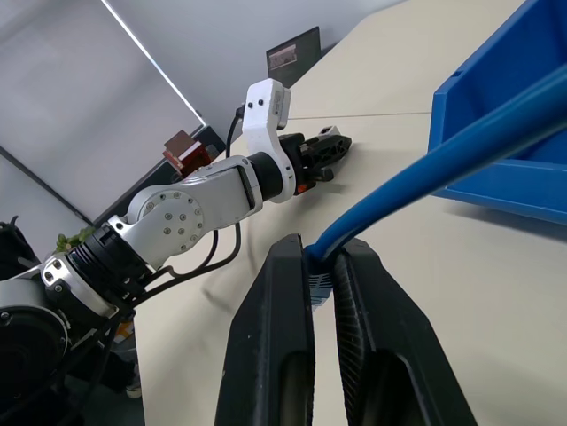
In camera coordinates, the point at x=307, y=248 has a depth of nine centimetres.
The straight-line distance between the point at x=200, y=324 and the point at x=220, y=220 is eleven centimetres.
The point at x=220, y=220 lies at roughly thirty centimetres from the camera.
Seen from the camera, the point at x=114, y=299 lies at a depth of twenty-seven centimetres.
